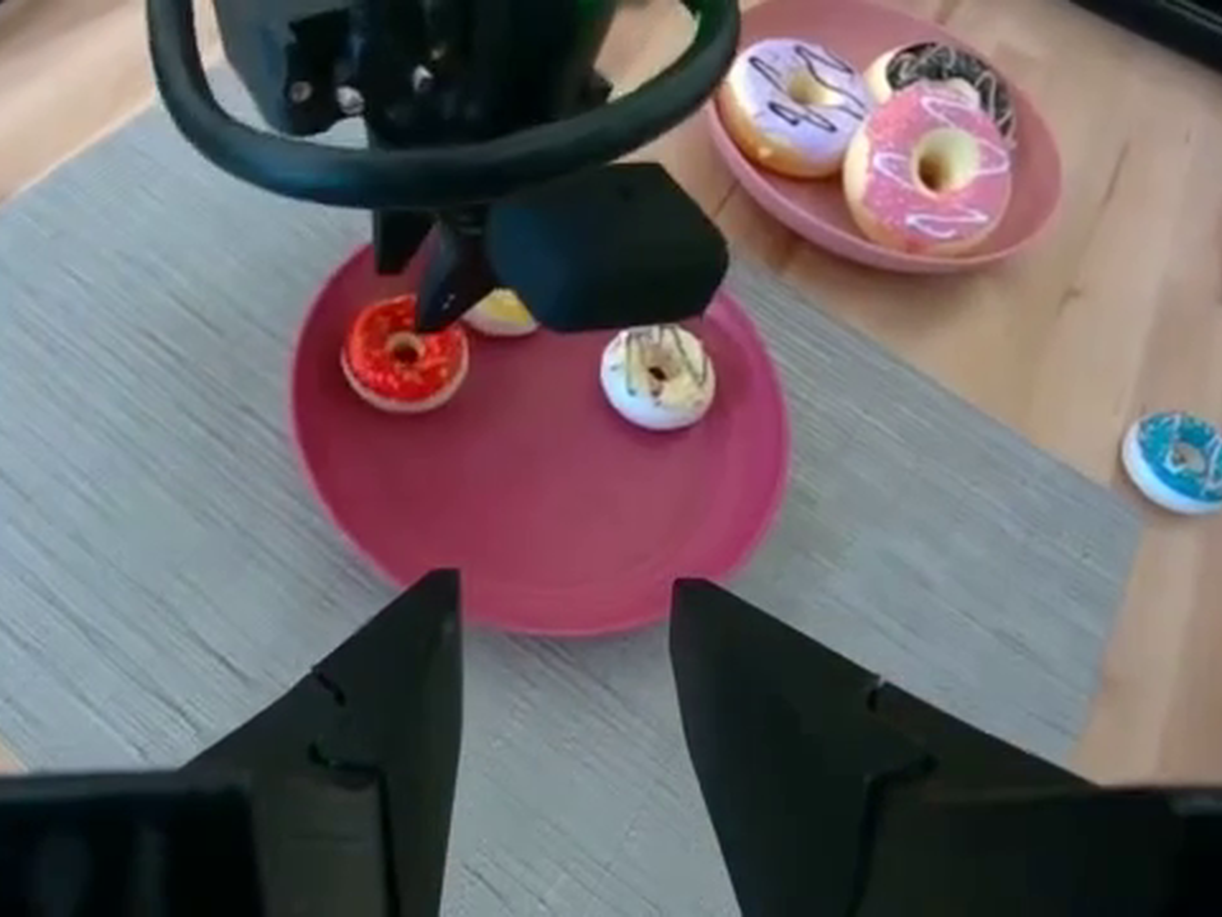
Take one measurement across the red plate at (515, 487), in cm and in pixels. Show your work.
Real size ~ 19.3 cm
Edge pixels: (294, 423), (784, 483)
Apparent size = sqrt((784 - 294)**2 + (483 - 423)**2) = 494 px
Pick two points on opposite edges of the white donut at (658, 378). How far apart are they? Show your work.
Real size ~ 4.8 cm
Edge pixels: (602, 378), (714, 378)
Apparent size = 714 - 602 = 112 px
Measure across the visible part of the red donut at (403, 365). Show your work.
Real size ~ 4.9 cm
Edge pixels: (352, 323), (454, 391)
Apparent size = sqrt((454 - 352)**2 + (391 - 323)**2) = 123 px
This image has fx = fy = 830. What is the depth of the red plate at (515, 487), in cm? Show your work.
Depth = focal length * real size / apparent size = 830 * 19.3 / 494 = 32.4 cm
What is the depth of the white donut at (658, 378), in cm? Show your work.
Depth = focal length * real size / apparent size = 830 * 4.8 / 112 = 35.6 cm
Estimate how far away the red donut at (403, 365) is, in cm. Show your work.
Depth = focal length * real size / apparent size = 830 * 4.9 / 123 = 33.1 cm
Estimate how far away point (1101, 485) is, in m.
0.38
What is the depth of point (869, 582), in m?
0.34
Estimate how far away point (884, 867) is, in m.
0.06
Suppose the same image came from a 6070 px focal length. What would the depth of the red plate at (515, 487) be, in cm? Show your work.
Depth = focal length * real size / apparent size = 6070 * 19.3 / 494 = 237.1 cm
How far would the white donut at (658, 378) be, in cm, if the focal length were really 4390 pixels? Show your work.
Depth = focal length * real size / apparent size = 4390 * 4.8 / 112 = 188.1 cm
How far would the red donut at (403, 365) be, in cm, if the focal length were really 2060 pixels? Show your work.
Depth = focal length * real size / apparent size = 2060 * 4.9 / 123 = 82.1 cm
